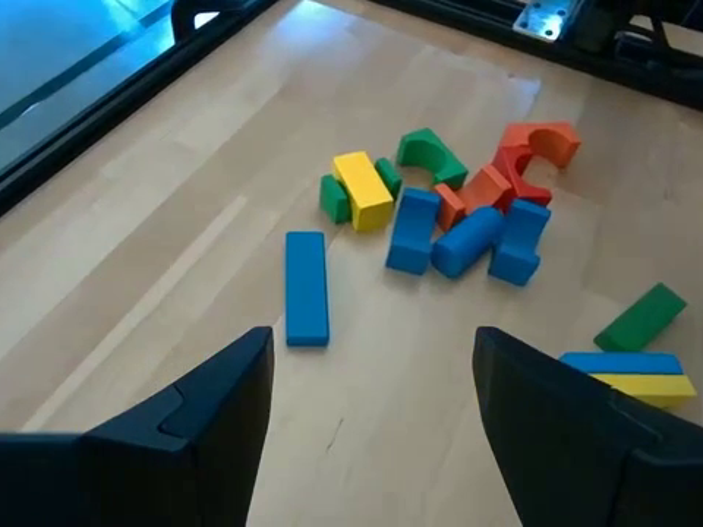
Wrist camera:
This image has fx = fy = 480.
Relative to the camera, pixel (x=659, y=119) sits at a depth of 52.4 cm.
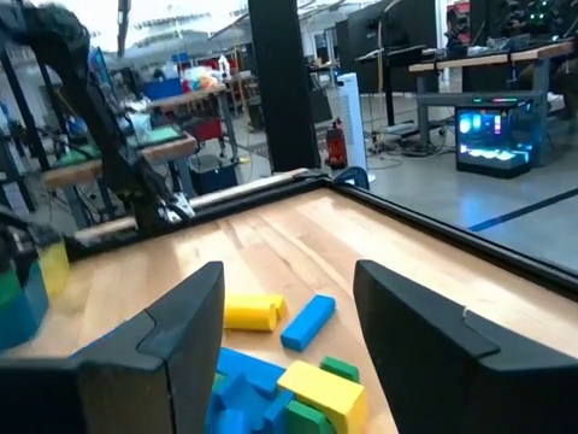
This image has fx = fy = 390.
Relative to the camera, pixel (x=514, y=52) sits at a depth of 267.4 cm.
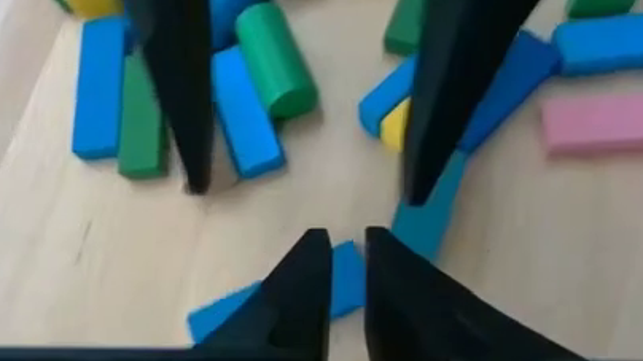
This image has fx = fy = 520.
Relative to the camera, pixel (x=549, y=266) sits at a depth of 25.1 cm.
